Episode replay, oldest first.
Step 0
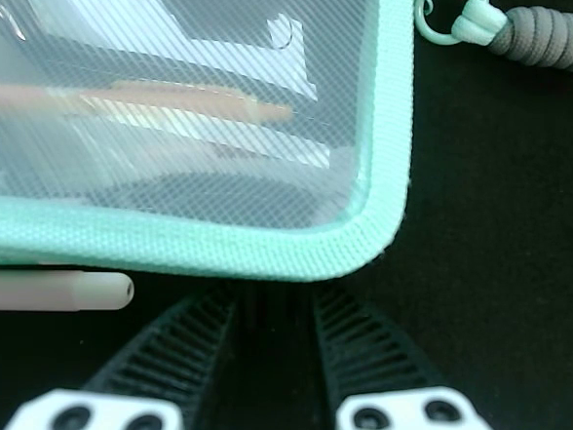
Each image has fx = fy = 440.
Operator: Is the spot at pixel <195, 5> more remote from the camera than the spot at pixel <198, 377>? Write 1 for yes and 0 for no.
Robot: 1
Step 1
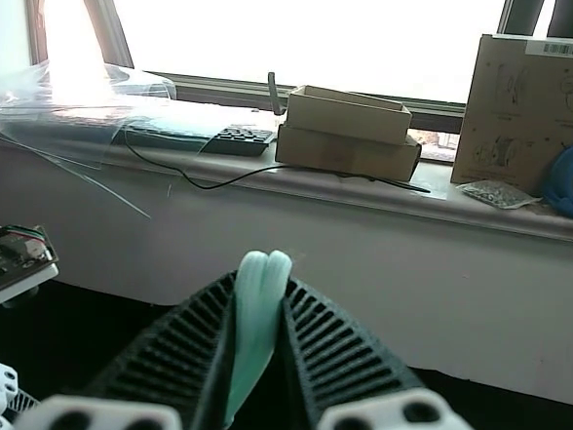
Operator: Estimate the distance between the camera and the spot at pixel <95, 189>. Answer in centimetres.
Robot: approximately 69.7 cm
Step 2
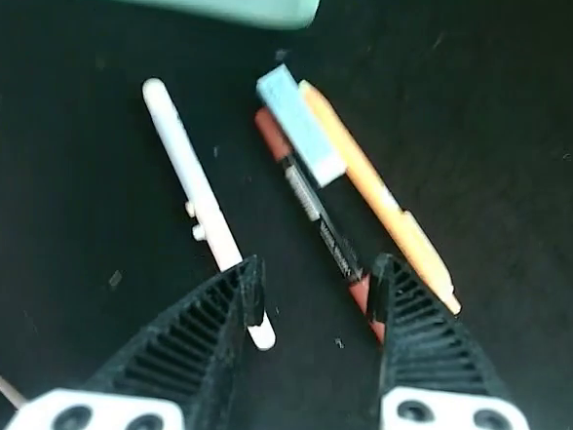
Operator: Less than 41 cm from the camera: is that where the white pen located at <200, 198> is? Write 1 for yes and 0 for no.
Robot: 1
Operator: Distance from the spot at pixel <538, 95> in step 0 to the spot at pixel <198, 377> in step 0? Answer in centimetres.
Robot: approximately 15.1 cm
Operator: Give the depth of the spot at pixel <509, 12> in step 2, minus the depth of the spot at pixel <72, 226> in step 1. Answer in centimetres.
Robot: -47.9 cm
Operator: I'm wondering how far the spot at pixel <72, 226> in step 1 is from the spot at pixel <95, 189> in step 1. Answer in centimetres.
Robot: approximately 10.2 cm
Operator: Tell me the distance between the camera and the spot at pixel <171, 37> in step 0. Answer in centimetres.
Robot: approximately 16.2 cm
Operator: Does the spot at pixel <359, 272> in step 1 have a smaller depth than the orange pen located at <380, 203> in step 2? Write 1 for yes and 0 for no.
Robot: 0
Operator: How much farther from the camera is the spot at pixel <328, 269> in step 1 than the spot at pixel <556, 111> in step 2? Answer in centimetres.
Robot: 35.5 cm
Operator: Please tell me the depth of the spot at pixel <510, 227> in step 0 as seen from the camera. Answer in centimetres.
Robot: approximately 15.5 cm
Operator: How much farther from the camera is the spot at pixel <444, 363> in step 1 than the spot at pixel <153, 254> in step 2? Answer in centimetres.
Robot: 38.0 cm
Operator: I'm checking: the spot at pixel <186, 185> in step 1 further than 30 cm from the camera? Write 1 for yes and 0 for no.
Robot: 1
